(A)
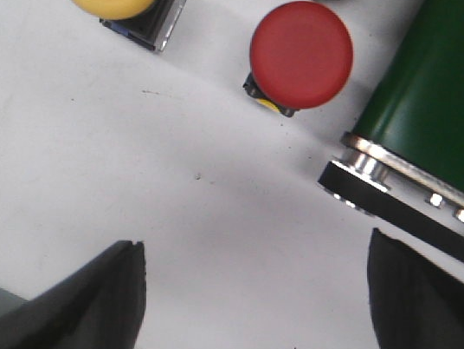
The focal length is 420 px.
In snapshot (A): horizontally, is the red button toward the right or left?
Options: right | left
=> right
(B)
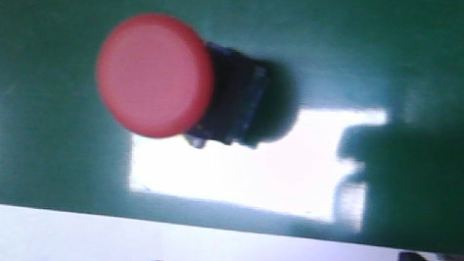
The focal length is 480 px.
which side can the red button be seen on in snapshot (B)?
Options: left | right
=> left
